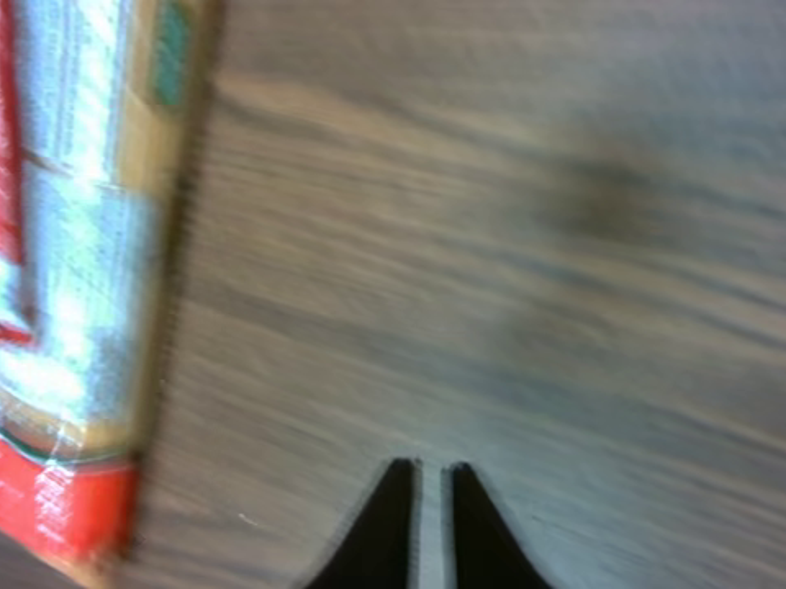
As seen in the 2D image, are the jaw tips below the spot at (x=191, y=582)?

no

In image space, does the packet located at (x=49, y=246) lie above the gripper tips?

yes

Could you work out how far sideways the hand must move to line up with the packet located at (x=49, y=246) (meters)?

left by 0.121 meters

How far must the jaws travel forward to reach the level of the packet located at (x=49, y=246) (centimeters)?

roughly 8.3 centimeters

